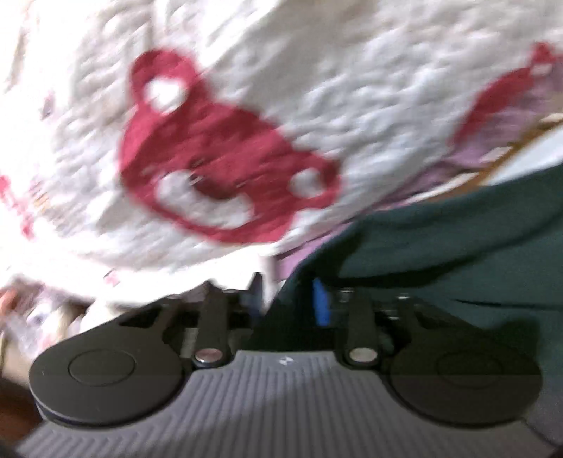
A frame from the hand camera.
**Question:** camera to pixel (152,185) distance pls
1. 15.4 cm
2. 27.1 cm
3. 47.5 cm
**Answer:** 2

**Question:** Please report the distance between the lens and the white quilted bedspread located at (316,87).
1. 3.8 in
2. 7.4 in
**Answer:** 2

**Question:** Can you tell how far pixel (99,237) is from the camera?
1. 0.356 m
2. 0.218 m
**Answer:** 1

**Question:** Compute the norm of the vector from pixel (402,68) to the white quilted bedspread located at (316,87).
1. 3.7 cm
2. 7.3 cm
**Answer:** 2

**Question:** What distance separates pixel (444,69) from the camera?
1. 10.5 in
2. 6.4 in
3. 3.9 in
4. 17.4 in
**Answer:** 2

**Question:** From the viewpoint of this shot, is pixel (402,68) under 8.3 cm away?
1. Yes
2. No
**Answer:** 2

